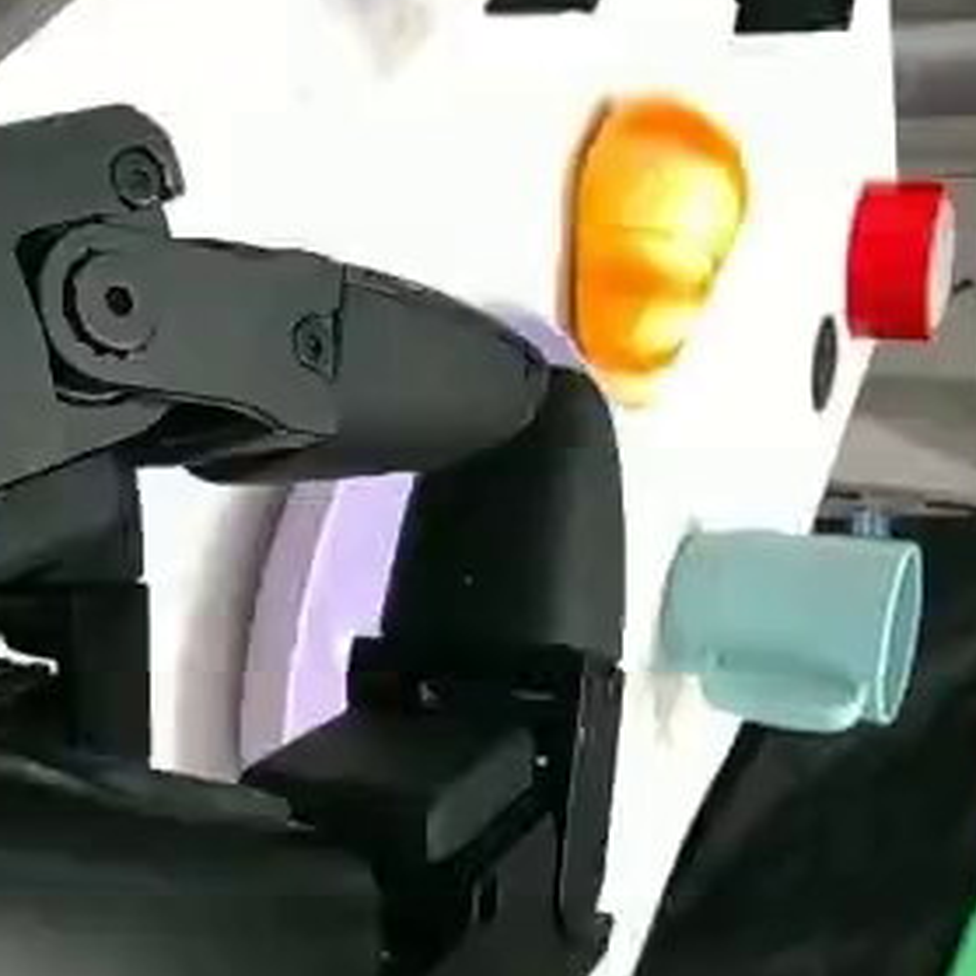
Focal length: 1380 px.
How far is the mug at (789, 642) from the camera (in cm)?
58.4
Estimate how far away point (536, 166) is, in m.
0.427
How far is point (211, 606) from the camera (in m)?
0.312
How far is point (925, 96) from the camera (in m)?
2.055
